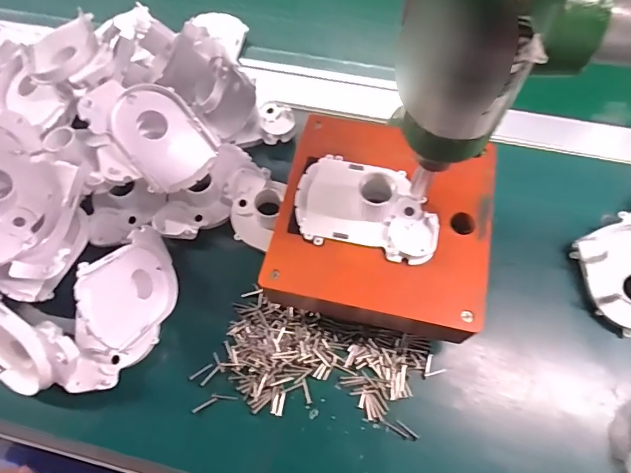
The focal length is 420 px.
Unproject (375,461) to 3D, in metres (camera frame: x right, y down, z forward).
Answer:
(0.044, 0.163, 0.305)

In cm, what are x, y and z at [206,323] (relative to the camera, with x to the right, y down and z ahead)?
(-8.9, 7.2, 34.7)

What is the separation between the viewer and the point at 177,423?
1.042 feet

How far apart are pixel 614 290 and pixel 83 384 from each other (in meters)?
0.42

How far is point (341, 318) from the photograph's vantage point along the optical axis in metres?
0.34

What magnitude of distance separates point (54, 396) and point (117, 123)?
0.21 m

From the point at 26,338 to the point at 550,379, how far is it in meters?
0.39

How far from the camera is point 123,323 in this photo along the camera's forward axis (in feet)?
0.98

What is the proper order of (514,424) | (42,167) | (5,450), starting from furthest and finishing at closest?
(5,450) > (42,167) > (514,424)

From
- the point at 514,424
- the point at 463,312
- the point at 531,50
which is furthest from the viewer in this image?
the point at 514,424

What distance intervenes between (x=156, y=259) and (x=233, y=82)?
0.560 ft

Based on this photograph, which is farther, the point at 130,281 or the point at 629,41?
the point at 130,281

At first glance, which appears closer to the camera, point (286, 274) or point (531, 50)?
point (531, 50)

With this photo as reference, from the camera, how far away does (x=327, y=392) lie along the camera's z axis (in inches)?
12.77

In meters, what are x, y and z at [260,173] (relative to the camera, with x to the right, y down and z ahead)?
(-0.050, -0.056, 0.378)

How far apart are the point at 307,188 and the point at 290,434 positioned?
0.18 metres

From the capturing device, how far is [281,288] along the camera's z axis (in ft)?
0.95

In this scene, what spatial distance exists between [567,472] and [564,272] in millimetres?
156

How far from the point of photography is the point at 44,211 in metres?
0.33

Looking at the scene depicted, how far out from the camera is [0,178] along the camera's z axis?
11.67 inches

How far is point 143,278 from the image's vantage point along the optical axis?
334mm

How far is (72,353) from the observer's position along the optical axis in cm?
29.6
